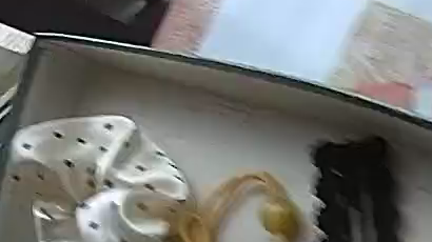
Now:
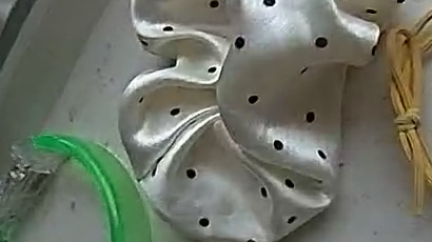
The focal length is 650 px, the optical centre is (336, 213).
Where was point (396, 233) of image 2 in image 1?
out of view
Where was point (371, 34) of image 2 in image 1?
[160, 229]
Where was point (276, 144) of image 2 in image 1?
out of view
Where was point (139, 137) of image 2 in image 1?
out of view
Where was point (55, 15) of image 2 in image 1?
out of view
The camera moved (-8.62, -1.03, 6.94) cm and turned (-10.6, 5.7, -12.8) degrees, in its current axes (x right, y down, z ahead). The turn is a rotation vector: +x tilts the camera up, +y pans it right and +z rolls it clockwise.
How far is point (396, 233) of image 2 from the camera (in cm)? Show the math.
Match in image 1: out of view, so can't triangulate
Depth ≈ 16.3 cm
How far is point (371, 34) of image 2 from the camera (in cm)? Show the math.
Match in image 1: (160, 229)
Lens distortion: too large to triangulate
Depth ≈ 13.9 cm
